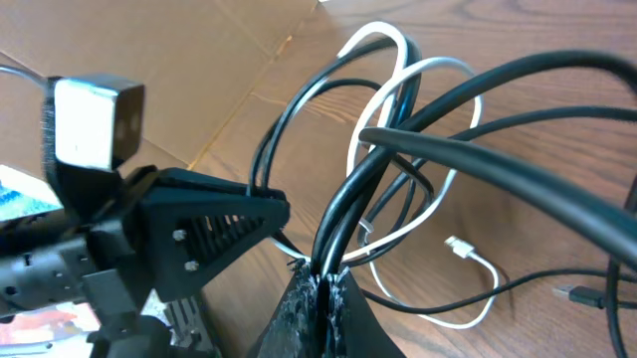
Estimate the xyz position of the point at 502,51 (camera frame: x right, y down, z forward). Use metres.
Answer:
(0.243, -0.164, 0.417)

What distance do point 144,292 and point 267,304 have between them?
0.306 m

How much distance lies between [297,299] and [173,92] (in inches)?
33.47

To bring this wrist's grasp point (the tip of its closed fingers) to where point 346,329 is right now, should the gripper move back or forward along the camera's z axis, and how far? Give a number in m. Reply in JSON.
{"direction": "back", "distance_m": 0.034}

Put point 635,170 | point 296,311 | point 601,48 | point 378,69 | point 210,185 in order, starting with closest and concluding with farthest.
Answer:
point 296,311 < point 210,185 < point 635,170 < point 601,48 < point 378,69

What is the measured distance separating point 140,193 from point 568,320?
313 millimetres

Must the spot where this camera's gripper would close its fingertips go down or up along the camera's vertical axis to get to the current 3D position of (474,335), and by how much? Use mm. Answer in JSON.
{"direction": "down", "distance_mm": 103}

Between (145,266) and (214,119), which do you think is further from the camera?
(214,119)

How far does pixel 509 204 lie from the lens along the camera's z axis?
315 millimetres

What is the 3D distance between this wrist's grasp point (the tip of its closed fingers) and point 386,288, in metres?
0.279

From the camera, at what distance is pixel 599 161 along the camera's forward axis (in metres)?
0.284

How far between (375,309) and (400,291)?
0.034m

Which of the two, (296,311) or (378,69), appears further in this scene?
(378,69)

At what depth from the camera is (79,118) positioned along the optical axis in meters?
0.145

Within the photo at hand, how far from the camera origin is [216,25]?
2.656ft

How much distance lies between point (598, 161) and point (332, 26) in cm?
64.8

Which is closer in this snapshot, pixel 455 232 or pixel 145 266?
pixel 145 266

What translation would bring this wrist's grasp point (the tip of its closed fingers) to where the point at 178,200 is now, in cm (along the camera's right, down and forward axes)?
(-7.3, -2.2, 7.7)

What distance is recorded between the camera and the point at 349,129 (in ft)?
1.755

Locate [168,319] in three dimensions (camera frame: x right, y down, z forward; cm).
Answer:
(-24.1, 23.4, 52.6)

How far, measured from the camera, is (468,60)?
0.446 metres

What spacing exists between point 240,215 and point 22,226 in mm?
122

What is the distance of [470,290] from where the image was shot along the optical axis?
29.8cm

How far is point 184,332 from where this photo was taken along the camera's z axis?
1.595 feet

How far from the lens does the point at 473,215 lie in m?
0.331

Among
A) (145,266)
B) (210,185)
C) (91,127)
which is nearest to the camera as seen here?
(91,127)

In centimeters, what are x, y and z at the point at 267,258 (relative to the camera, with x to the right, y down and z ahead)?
(-7.5, 12.6, 50.2)
